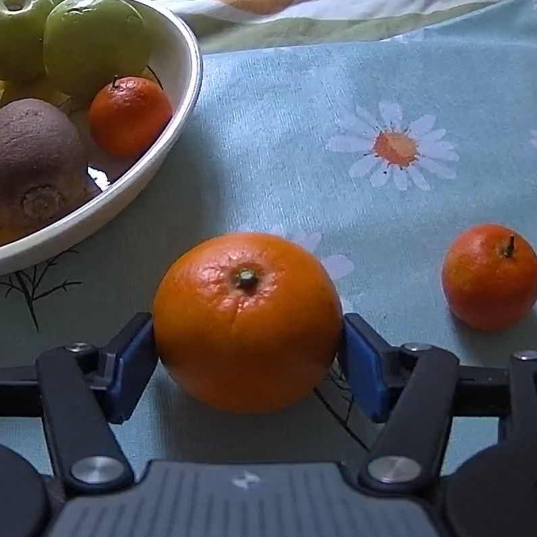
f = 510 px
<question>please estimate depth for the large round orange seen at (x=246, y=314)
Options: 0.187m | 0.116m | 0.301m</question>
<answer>0.116m</answer>
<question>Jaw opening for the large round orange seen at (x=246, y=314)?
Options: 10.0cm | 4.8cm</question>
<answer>4.8cm</answer>
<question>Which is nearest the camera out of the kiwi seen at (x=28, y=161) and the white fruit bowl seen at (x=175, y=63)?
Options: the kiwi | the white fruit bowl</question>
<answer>the kiwi</answer>
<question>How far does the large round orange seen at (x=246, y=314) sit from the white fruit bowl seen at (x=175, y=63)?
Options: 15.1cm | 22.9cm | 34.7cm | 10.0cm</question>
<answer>15.1cm</answer>
